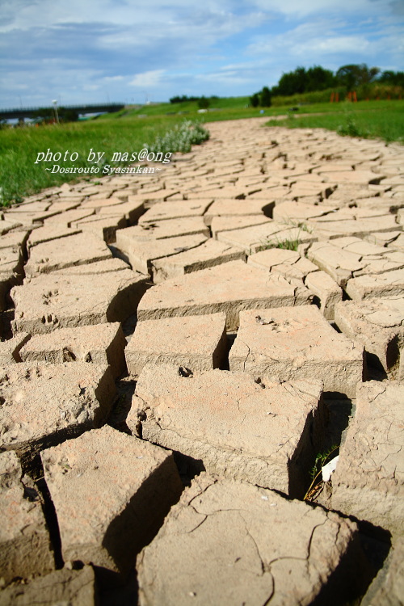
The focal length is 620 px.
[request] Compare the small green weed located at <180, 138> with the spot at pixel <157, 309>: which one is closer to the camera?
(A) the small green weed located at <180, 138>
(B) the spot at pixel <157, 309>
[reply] (B) the spot at pixel <157, 309>
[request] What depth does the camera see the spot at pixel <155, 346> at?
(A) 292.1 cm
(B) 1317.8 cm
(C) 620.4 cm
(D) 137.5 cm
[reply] (D) 137.5 cm
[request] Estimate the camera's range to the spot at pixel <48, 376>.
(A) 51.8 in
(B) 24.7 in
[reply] (A) 51.8 in
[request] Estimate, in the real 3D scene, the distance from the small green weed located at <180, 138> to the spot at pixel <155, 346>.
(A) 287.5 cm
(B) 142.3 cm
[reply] (A) 287.5 cm
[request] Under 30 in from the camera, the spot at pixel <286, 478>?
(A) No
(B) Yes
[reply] (A) No
